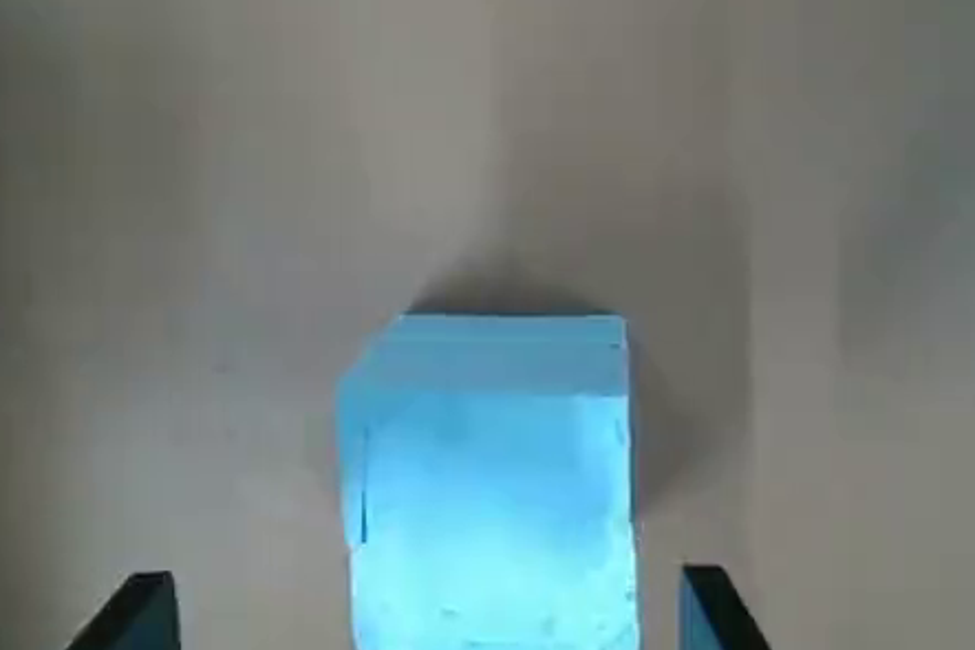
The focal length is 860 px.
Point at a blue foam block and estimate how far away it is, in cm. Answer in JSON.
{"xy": [493, 490], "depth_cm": 15.7}
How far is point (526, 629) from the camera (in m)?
0.160
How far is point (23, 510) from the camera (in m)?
0.244
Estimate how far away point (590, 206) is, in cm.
20.7
